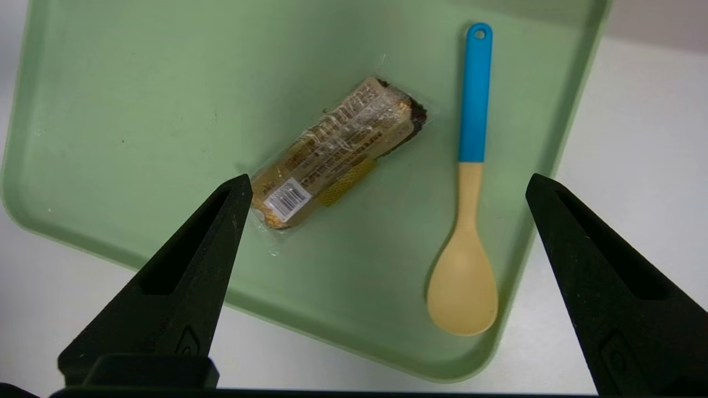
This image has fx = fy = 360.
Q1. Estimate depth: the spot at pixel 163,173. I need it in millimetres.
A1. Around 262 mm

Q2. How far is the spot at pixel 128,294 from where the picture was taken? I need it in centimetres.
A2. Around 7.1 cm

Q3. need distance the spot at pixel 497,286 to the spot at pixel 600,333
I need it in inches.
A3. Around 5.9 in

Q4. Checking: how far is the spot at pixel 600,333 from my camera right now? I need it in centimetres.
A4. Around 7.9 cm

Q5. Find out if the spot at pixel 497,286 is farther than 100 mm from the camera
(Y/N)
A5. Y

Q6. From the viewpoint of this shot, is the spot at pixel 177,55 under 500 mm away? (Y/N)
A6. Y

